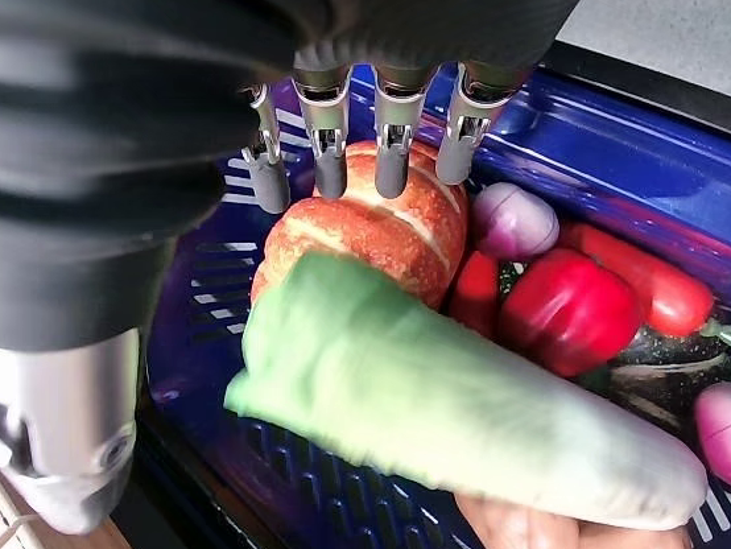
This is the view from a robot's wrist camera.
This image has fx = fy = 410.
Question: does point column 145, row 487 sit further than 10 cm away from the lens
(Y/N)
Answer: Y.

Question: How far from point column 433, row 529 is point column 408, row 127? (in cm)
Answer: 29.1 cm.

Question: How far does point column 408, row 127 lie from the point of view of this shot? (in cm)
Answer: 14.9 cm.

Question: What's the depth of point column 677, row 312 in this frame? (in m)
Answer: 0.278 m.

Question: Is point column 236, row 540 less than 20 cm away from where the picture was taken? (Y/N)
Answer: N.

